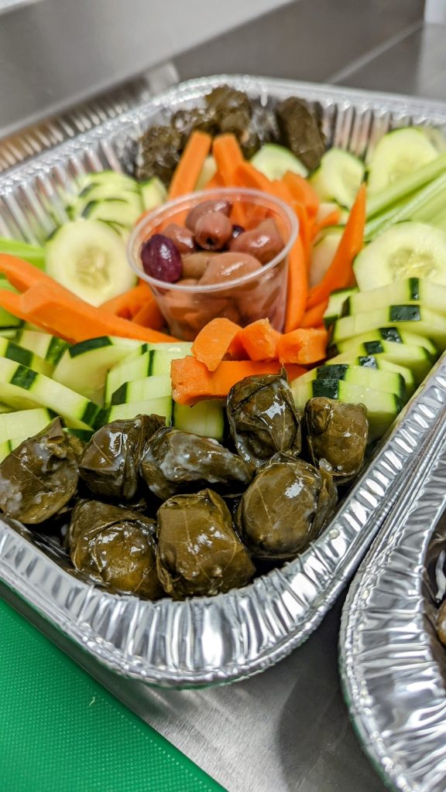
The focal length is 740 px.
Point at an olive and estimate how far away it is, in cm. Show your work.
Position in the image: (229, 267)
Edge pixels: (200, 278), (259, 261)
Size in pixels = √((259 − 200)² + (278 − 261)²) = 61 px
Real size ≈ 2.6 cm
Distance from the camera = focal length × real size ÷ size in pixels = 740 × 2.6 ÷ 61 = 31.5 cm
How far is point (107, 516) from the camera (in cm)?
25.5
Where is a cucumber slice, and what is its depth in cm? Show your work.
Position in the image: (352, 395)
Edge pixels: (291, 383), (396, 414)
Size in pixels = √((396 − 291)² + (414 − 383)²) = 109 px
Real size ≈ 4.2 cm
Distance from the camera = focal length × real size ÷ size in pixels = 740 × 4.2 ÷ 109 = 28.5 cm
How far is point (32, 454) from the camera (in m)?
0.262
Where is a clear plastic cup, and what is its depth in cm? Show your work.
Position in the image: (228, 292)
Edge pixels: (152, 289), (293, 241)
Size in pixels = √((293 − 152)² + (289 − 241)²) = 149 px
Real size ≈ 6.8 cm
Distance from the camera = focal length × real size ÷ size in pixels = 740 × 6.8 ÷ 149 = 33.8 cm
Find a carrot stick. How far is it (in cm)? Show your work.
Position in the image: (218, 380)
Edge pixels: (172, 384), (300, 366)
Size in pixels = √((300 − 172)² + (384 − 366)²) = 129 px
Real size ≈ 4.8 cm
Distance from the camera = focal length × real size ÷ size in pixels = 740 × 4.8 ÷ 129 = 27.5 cm
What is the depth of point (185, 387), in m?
0.269
